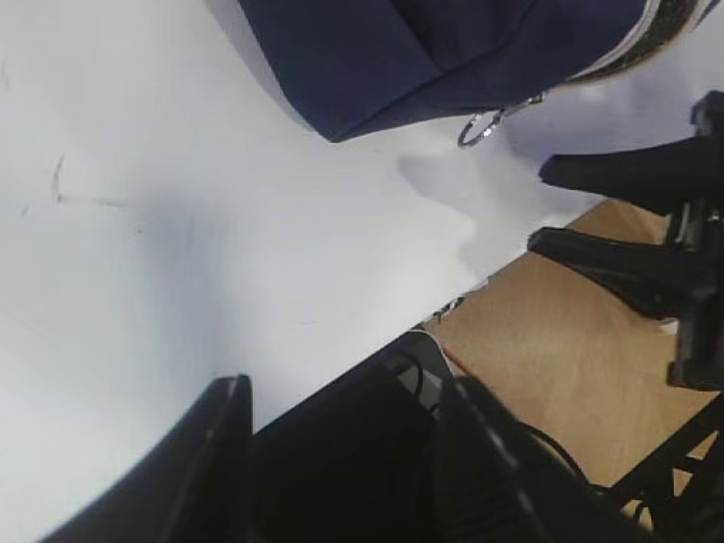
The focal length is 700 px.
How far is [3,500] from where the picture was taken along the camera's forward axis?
1.049 feet

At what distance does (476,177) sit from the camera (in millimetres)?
399

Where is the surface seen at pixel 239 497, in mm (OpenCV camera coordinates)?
(-18, 34, 106)

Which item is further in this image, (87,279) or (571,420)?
(571,420)

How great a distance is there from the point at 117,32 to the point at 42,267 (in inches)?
4.31

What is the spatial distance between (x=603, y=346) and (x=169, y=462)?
1444mm

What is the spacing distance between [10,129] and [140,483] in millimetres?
256

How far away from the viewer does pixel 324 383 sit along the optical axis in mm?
368

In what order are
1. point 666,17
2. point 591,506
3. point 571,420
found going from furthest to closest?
point 571,420 > point 666,17 > point 591,506

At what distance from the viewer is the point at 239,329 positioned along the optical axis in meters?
0.344

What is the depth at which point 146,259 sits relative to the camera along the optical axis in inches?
12.63

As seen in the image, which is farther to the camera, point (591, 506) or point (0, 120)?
point (0, 120)

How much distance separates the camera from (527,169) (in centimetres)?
41.5

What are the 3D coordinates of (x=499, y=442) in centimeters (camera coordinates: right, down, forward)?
(1.8, 2.2, 9.4)

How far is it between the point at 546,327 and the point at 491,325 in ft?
0.415

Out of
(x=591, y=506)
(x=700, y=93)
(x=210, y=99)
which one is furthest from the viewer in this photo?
(x=700, y=93)

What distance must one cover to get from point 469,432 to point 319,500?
63.1cm

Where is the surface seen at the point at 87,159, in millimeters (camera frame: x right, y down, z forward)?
(-121, -49, 305)

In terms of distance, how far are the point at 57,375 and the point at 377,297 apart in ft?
0.529

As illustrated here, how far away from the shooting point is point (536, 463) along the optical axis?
0.090m

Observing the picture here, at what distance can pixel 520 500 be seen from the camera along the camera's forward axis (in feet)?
0.268

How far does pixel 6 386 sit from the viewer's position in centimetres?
31.1

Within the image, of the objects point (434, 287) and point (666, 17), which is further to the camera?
point (434, 287)
